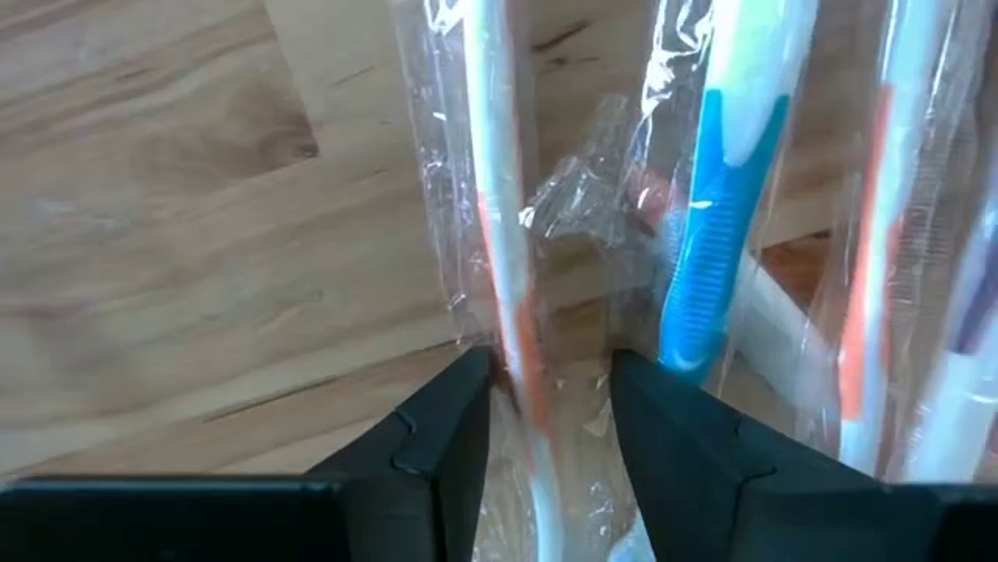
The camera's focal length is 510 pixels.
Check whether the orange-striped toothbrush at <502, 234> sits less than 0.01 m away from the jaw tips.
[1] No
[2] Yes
[1]
